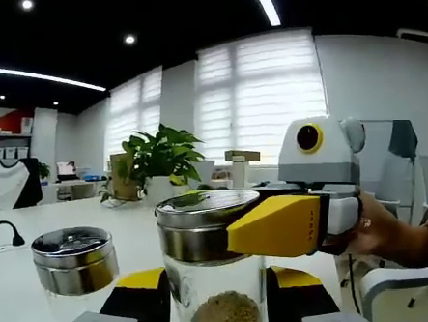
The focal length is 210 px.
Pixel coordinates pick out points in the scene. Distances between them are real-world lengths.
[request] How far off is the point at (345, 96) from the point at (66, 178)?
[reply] 388.4 cm
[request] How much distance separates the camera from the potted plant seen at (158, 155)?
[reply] 84.3 cm
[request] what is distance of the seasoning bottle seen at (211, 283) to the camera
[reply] 7.6 cm
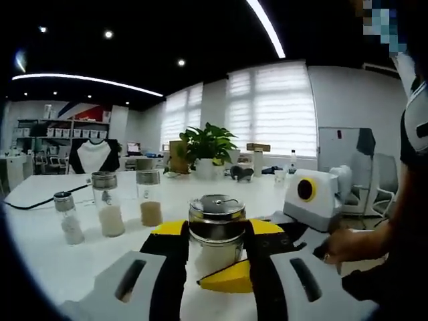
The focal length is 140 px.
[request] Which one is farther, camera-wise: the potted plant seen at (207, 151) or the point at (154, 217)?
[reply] The potted plant seen at (207, 151)
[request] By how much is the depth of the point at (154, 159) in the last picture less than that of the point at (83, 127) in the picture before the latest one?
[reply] 158.0 cm
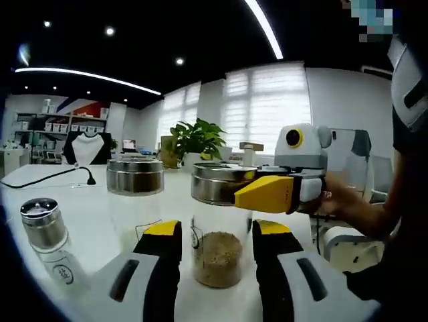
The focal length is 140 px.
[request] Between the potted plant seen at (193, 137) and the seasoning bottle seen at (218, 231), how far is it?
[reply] 80.7 cm
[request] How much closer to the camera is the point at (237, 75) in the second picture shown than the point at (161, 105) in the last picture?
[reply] 142.4 cm
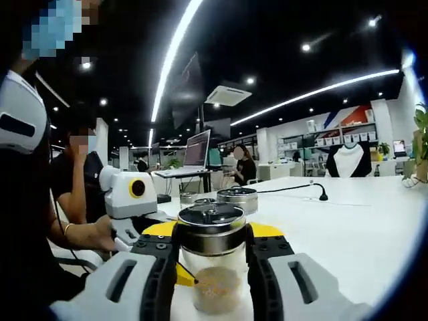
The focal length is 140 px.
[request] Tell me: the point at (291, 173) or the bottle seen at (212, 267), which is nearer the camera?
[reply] The bottle seen at (212, 267)
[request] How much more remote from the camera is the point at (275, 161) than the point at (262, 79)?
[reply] 103.8 cm
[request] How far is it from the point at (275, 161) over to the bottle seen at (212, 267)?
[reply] 426.7 cm
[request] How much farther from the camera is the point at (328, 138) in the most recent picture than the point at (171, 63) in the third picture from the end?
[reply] 104.7 cm
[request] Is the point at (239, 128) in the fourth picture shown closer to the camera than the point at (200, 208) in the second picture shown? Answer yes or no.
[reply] No
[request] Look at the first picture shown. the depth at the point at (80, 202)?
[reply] 91.4 cm
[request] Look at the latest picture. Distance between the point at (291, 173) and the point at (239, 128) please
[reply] 292.3 cm
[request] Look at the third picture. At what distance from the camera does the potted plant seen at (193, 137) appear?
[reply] 86.5 cm
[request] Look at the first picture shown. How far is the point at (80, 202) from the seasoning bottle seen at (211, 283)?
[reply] 111.9 cm
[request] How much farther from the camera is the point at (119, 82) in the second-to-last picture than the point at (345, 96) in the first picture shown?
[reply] 66.0 cm
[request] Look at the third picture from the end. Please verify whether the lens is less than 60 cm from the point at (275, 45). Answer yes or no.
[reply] No
